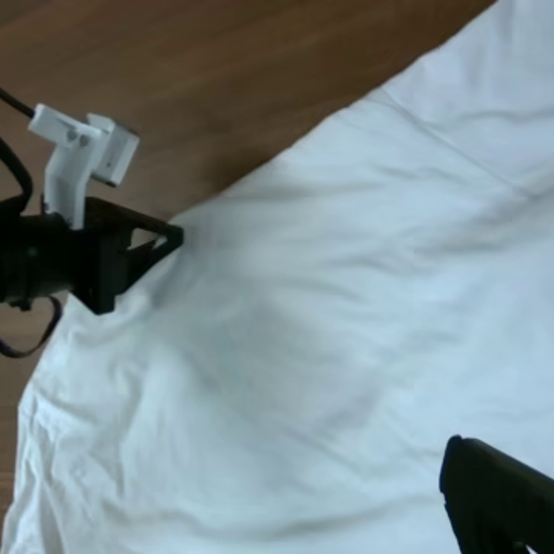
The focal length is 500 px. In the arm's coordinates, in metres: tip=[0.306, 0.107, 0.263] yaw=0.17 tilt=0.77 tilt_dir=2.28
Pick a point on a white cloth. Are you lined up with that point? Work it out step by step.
White cloth: pixel (434, 285)
Going straight down, the gripper lands at: (395, 403)
Offset right in the picture ~ 0.031 m
Offset up in the picture ~ 0.078 m
Picture right, in the arm's axes = (cos(yaw), sin(yaw)) = (cos(0.17), sin(0.17)) = (0.986, 0.169)
Picture up, in the arm's axes = (-sin(yaw), cos(yaw)) = (-0.169, 0.986)
Move = offset right * picture right + offset up * picture up = 0.031 * (0.986, 0.169) + 0.078 * (-0.169, 0.986) = (0.017, 0.082) m
Goal = tip + move = (0.306, 0.107) + (0.017, 0.082) = (0.323, 0.189) m
Distance to move = sqrt(0.017**2 + 0.082**2) = 0.084 m
Lined up (within 0.02 m)? 0.084 >= 0.02, so no
